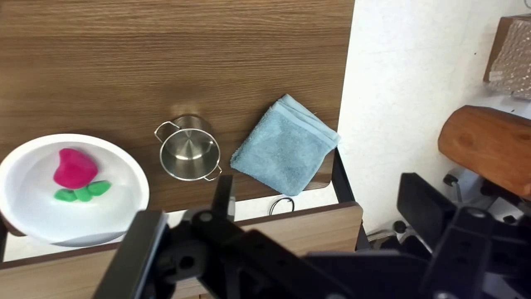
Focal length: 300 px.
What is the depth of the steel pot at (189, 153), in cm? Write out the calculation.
Actual size ~ 11.6 cm
Opposite edges: (181, 116), (195, 180)
Size in the image = sqrt((195 - 181)**2 + (180 - 116)**2) = 66 px
Distance = focal length * actual size / size in the image = 300 * 11.6 / 66 = 52.7 cm
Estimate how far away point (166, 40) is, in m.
0.49
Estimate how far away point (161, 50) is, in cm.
49.4
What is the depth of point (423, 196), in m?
0.13
